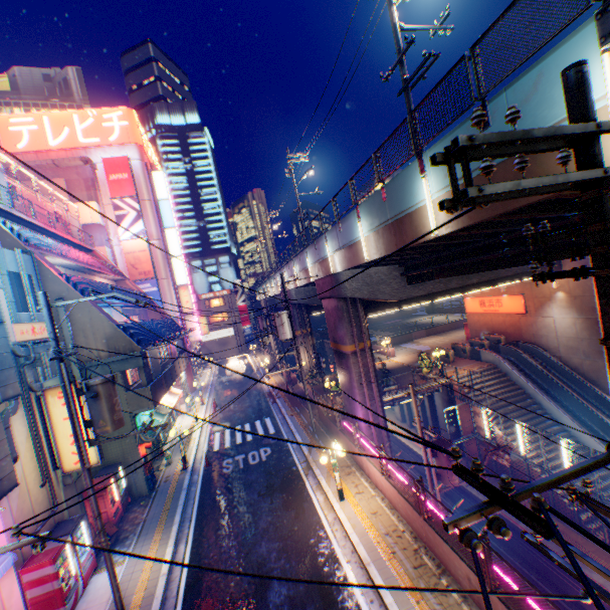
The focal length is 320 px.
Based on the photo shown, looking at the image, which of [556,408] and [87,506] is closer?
[87,506]

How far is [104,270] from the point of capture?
26133 millimetres

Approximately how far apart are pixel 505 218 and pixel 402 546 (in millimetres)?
10267

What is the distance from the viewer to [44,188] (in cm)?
3307

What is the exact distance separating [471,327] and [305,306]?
56.1ft

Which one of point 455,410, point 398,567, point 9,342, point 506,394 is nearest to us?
point 398,567

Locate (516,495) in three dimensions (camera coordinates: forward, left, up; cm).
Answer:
(291, -194, -175)

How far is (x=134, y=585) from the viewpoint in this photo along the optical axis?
10629 millimetres

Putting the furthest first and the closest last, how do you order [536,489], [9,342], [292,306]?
1. [292,306]
2. [9,342]
3. [536,489]

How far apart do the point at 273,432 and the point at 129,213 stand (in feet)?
94.2

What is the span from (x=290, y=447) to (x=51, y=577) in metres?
11.4

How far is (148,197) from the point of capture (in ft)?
120

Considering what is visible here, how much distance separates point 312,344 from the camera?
32.3 m

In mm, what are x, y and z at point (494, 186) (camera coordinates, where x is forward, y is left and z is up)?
(2729, -1603, 997)

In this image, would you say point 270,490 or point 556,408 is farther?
point 556,408

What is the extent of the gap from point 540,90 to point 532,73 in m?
0.41

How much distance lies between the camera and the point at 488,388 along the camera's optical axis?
22956 millimetres

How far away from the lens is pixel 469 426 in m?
22.9

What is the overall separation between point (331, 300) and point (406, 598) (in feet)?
43.9

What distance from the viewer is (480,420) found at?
21.7 metres

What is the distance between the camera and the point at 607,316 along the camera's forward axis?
127 inches

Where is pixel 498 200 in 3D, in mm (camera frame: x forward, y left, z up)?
(3094, -1858, 997)

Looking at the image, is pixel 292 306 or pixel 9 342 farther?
pixel 292 306
